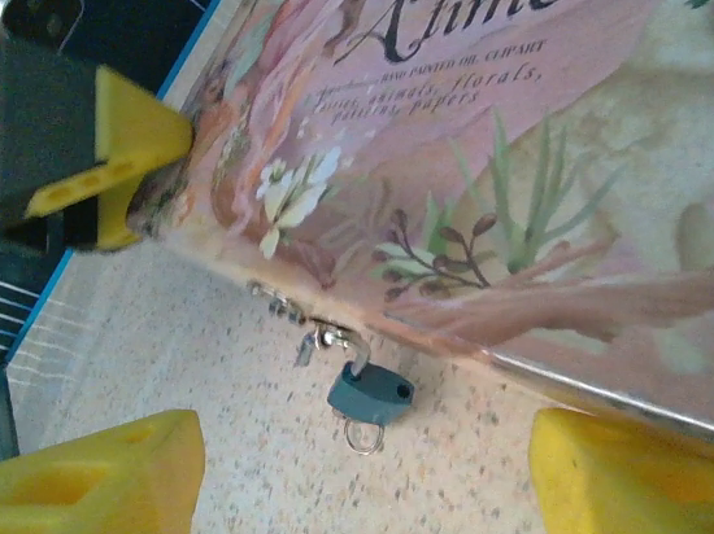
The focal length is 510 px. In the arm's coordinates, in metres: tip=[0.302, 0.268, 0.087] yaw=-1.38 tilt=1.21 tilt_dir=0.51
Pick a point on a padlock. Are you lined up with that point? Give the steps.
Padlock: pixel (371, 393)
Where the gripper would land, going straight down: (365, 434)
Error right in the picture ~ -0.039 m
Error up in the picture ~ 0.030 m
Picture right, in the arm's axes = (cos(yaw), sin(yaw)) = (cos(-1.38), sin(-1.38)) = (0.190, -0.982)
Picture up, in the arm's axes = (-sin(yaw), cos(yaw)) = (0.982, 0.190)
Move = error right * picture right + error up * picture up = -0.039 * (0.190, -0.982) + 0.030 * (0.982, 0.190) = (0.022, 0.044) m
New position = tip + move = (0.302, 0.268) + (0.022, 0.044) = (0.324, 0.312) m
Length of the move = sqrt(0.022**2 + 0.044**2) = 0.049 m
Lined up (within 0.02 m)? 0.049 >= 0.02, so no
